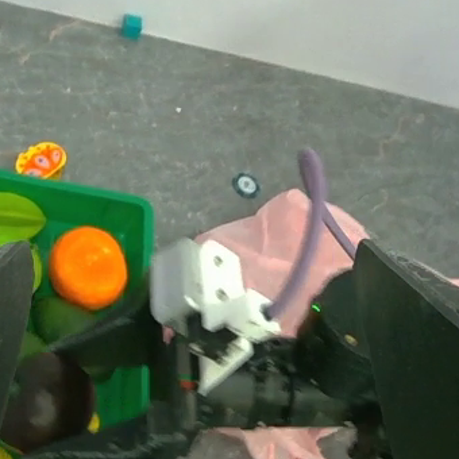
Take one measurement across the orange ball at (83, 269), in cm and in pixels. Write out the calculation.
Physical size: about 7.3 cm
Opposite edges: (52, 280), (123, 256)
Size in pixels = sqrt((123 - 52)^2 + (280 - 256)^2) = 75 px
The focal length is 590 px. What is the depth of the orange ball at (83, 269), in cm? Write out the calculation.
Distance from the camera = focal length * physical size / size in pixels = 590 * 7.3 / 75 = 57.4 cm
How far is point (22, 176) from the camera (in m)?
0.603
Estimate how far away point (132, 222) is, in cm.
64.8
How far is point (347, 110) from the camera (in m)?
1.006
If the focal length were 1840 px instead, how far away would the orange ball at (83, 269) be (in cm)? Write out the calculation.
Distance from the camera = focal length * physical size / size in pixels = 1840 * 7.3 / 75 = 179.1 cm
